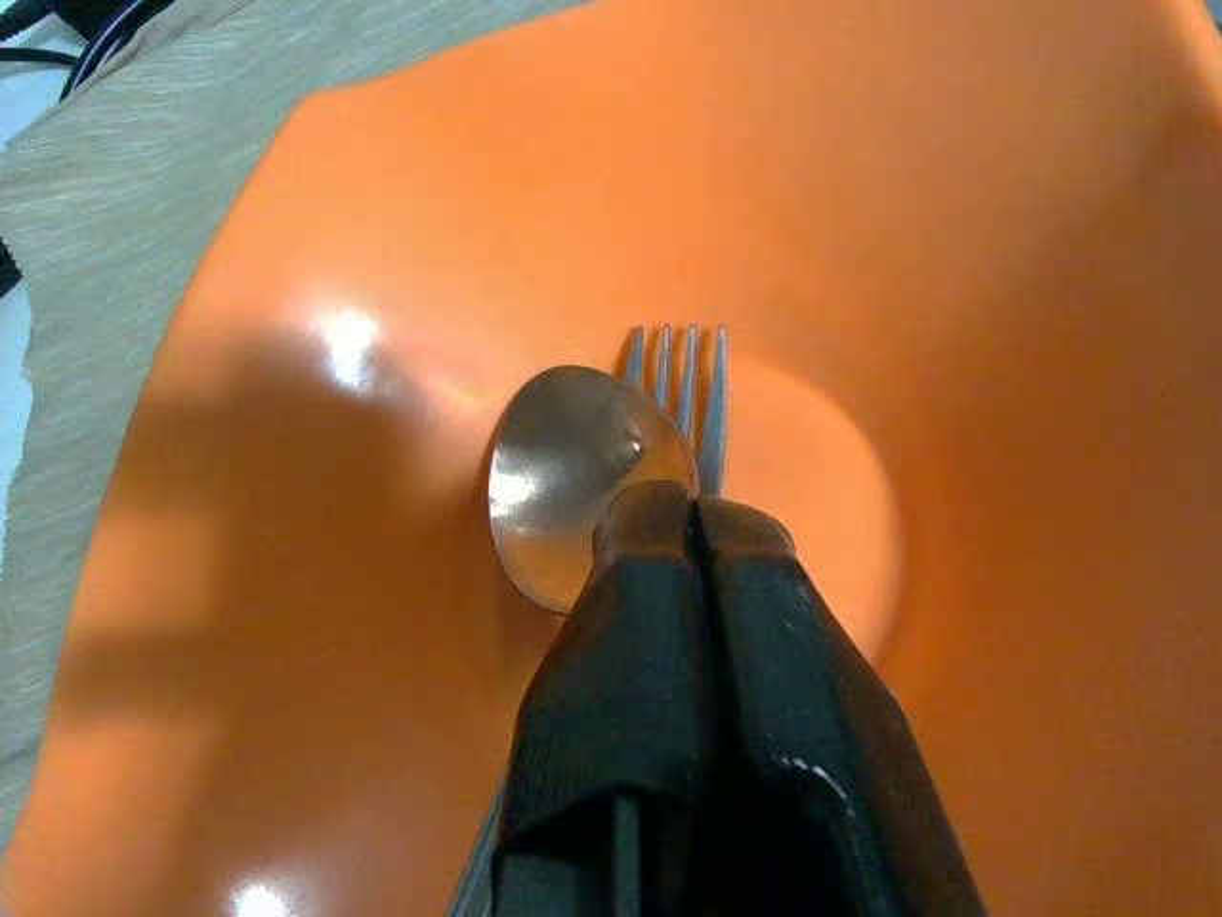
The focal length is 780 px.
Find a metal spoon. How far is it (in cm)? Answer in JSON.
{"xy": [564, 480], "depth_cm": 15.7}
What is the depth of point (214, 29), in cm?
29.5
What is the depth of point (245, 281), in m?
0.151
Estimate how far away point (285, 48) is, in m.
0.279
